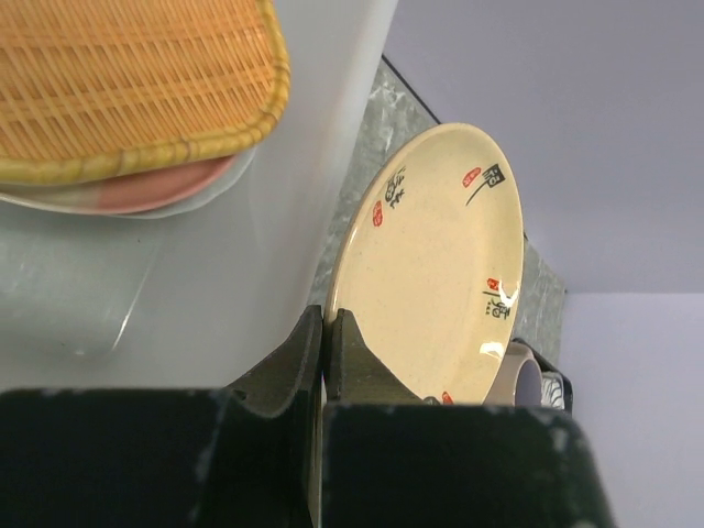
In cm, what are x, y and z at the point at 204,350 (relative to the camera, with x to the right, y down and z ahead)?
(-7.8, 4.5, 23.0)

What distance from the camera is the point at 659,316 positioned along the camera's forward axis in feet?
2.787

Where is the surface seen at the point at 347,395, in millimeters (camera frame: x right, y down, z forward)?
(-1, 23, 76)

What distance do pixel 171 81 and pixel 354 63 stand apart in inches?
4.25

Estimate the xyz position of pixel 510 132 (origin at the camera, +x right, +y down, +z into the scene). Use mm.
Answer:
(212, -177, 565)

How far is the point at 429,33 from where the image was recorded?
449 millimetres

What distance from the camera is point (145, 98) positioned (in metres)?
0.212

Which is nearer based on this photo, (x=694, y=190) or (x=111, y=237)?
(x=111, y=237)

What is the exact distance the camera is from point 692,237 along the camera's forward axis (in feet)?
2.184

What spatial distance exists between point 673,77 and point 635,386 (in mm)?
633

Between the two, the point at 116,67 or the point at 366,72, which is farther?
the point at 366,72

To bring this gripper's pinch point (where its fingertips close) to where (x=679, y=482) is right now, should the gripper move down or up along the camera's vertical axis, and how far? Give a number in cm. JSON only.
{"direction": "down", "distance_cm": 35.5}

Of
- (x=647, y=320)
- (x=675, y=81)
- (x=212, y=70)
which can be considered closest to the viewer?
(x=212, y=70)

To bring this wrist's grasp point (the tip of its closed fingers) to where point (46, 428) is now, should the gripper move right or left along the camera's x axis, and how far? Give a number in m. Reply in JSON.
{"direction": "left", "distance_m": 0.017}

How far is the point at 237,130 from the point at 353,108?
0.069 m

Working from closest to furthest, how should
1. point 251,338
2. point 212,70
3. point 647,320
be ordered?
point 251,338
point 212,70
point 647,320

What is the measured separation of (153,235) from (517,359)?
37.8 cm

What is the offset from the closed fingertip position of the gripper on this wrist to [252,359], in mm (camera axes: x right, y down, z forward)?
(-40, 26, 54)

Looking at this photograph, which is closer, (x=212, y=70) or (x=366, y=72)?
(x=212, y=70)

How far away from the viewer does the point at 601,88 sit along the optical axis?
456 mm

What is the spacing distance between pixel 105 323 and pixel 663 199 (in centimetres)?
69.7

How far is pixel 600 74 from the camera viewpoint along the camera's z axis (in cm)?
44.0

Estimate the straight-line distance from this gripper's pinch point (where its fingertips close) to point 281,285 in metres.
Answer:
0.072

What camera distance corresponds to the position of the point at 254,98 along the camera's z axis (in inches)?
9.64

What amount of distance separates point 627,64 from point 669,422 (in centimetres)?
67.6

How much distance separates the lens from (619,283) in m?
0.871

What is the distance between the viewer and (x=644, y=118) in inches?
18.84
